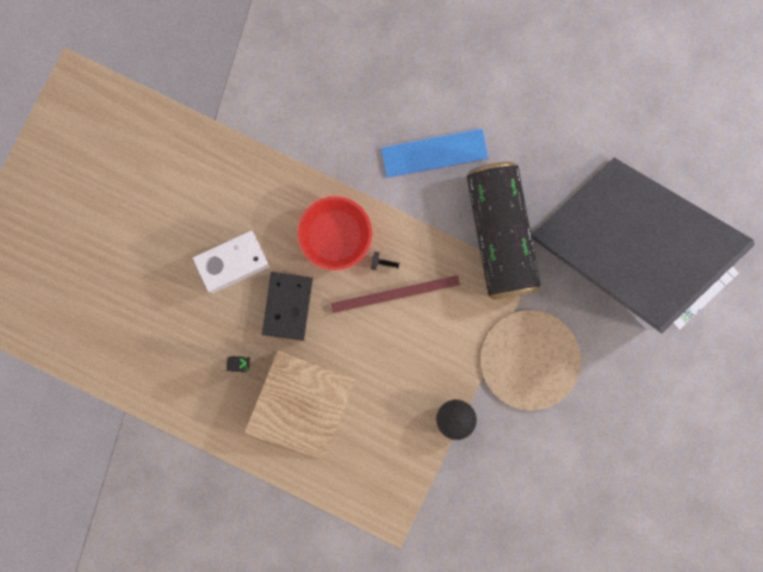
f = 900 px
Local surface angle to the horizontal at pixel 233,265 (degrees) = 0
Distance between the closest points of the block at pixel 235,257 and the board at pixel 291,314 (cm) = 0.6
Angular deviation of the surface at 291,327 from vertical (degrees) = 90
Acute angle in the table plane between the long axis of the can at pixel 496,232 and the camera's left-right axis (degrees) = 80
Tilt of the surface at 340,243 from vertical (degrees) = 90
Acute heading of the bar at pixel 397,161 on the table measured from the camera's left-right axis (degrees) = 11
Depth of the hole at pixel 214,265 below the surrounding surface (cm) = 1.3
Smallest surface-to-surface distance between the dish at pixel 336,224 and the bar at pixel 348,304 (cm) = 3.5
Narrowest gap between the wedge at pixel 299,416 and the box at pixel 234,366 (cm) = 2.1
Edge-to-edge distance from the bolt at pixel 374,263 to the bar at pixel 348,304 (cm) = 1.9
